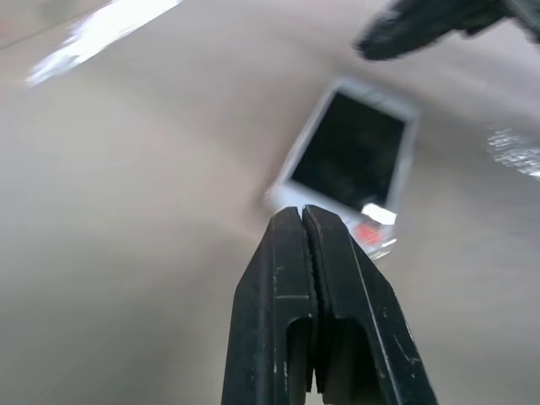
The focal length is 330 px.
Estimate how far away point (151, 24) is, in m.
0.232
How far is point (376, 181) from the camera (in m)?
0.183
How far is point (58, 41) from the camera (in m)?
0.197
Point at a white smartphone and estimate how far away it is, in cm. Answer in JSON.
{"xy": [380, 128], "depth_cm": 21.1}
